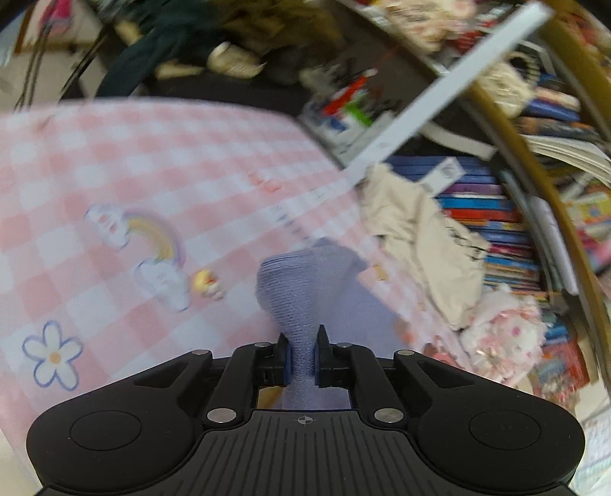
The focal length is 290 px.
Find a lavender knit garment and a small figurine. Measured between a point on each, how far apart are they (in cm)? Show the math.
Lavender knit garment: pixel (308, 288), depth ≈ 13.6 cm
Small figurine: pixel (204, 281), depth ≈ 21.9 cm
Offset across the image ≈ 8.3 cm
Depth offset = 21.9 − 13.6 = 8.3 cm
Distance = √(offset across the image² + depth offset²) = √(8.3² + 8.3²) = 11.7 cm
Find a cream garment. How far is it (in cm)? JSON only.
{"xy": [438, 250], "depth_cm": 48.7}
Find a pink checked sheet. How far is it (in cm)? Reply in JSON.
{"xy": [119, 200], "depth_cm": 20.2}
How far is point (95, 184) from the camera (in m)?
0.191
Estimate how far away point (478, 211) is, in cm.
51.3
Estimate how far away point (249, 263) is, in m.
0.265
